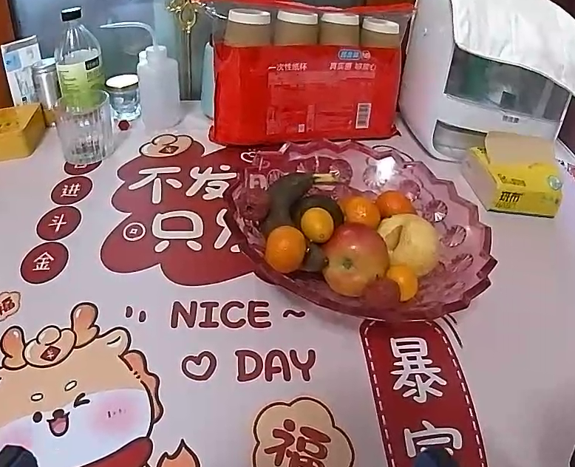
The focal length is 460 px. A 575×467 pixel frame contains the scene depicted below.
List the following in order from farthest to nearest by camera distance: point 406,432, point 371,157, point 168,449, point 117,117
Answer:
point 117,117 → point 371,157 → point 406,432 → point 168,449

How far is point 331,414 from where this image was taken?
0.34 m

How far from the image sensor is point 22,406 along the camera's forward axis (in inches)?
12.18

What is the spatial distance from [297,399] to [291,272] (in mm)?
120

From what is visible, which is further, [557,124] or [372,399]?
[557,124]

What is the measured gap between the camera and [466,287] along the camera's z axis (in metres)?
0.39

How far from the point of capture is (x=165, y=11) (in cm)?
68.2

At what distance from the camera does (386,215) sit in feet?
1.57

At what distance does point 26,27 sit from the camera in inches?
25.11

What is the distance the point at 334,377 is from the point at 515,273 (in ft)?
0.95

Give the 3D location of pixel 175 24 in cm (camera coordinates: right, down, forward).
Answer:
(-17.3, -36.2, 70.1)

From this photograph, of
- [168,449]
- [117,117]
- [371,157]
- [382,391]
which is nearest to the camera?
[168,449]

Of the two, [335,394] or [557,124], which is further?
[557,124]

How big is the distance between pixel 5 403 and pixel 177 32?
0.64 m

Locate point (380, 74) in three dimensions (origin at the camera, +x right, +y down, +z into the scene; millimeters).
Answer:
(140, -235, 629)

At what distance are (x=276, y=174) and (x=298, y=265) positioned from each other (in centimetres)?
15.4

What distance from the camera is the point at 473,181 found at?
2.060 ft

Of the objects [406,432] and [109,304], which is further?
[109,304]

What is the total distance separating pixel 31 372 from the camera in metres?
0.34

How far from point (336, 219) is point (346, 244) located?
4.9cm

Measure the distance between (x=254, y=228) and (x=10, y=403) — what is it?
0.27 metres

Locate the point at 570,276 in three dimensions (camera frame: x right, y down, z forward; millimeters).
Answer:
(383, 37, 525)

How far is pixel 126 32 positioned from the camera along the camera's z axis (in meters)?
0.63
